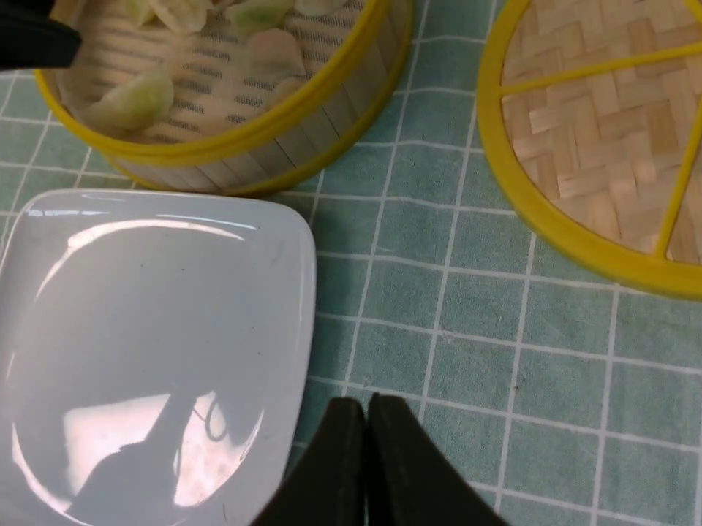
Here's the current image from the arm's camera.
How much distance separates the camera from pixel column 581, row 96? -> 0.385 metres
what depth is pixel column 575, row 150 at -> 0.380 metres
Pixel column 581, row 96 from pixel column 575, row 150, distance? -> 0.033 metres
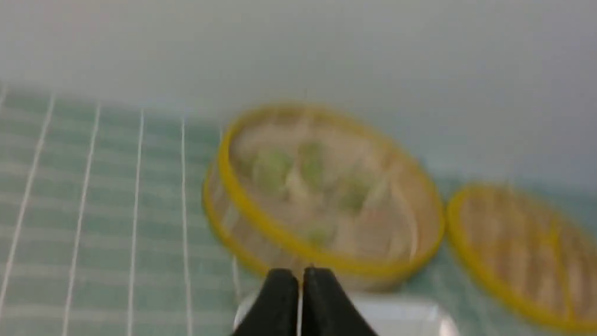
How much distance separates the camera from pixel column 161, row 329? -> 0.429 metres
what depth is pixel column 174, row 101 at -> 0.620 metres
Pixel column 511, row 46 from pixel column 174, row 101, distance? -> 0.408 metres
